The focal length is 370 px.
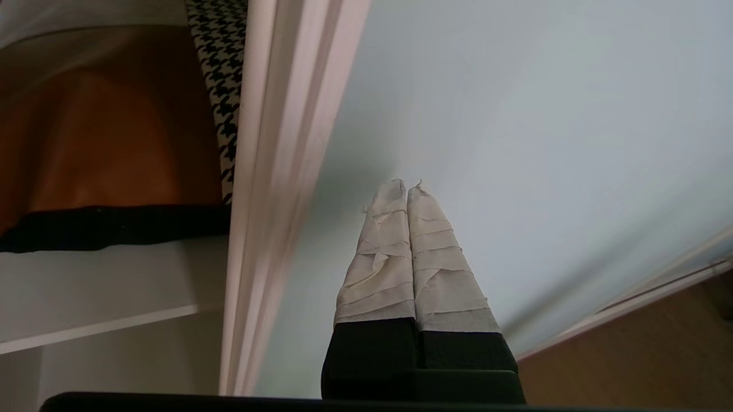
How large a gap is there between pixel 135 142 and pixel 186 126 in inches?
1.88

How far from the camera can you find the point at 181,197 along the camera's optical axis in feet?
1.15

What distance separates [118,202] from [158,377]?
558 mm

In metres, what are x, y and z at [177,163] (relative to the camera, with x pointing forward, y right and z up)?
(0.347, -0.181, 0.042)

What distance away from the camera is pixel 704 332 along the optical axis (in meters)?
1.40

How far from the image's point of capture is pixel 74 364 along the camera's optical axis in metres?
0.70

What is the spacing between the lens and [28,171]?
0.32m

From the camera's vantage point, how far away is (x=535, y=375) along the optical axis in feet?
3.66

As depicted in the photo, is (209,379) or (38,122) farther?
(209,379)

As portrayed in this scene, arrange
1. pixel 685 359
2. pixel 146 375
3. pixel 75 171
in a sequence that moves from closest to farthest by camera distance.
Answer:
pixel 75 171
pixel 146 375
pixel 685 359

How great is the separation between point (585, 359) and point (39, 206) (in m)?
1.43

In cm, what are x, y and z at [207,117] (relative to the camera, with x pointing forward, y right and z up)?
(37.7, -16.6, 9.4)

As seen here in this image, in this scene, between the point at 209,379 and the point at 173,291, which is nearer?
the point at 173,291

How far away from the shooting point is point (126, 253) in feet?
1.26

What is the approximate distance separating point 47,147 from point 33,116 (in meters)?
0.04

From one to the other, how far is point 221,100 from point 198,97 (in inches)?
0.94

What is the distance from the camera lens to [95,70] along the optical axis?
1.190ft

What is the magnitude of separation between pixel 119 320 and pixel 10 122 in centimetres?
20.4

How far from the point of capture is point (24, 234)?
31.2 centimetres

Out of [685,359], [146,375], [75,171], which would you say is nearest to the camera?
[75,171]

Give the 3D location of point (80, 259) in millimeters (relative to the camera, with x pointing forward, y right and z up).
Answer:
(367, -290, -51)

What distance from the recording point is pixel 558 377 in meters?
1.14
